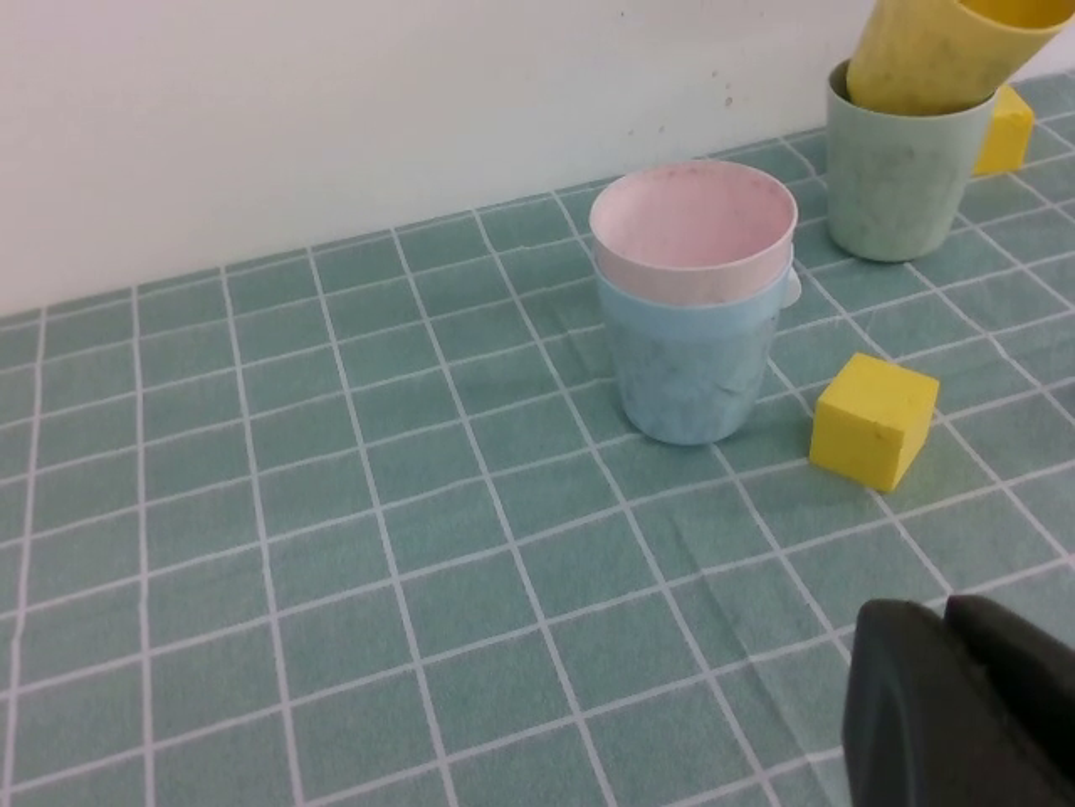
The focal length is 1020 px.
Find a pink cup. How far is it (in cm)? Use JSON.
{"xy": [689, 234], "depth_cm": 44.3}
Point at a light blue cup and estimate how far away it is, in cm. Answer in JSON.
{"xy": [689, 362], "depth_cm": 40.4}
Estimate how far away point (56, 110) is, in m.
0.513
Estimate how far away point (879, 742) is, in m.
0.103
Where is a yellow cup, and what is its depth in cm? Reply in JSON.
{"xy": [931, 58], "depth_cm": 45.9}
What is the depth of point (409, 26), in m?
0.534
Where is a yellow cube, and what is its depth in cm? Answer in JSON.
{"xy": [875, 411], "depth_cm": 40.2}
